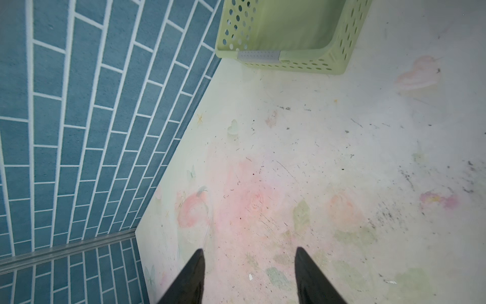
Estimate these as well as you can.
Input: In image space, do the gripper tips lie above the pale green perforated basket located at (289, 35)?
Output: no
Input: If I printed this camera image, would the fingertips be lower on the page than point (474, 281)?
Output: no
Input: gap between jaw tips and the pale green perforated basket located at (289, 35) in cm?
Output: 33 cm
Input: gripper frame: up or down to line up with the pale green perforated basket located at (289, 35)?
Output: up
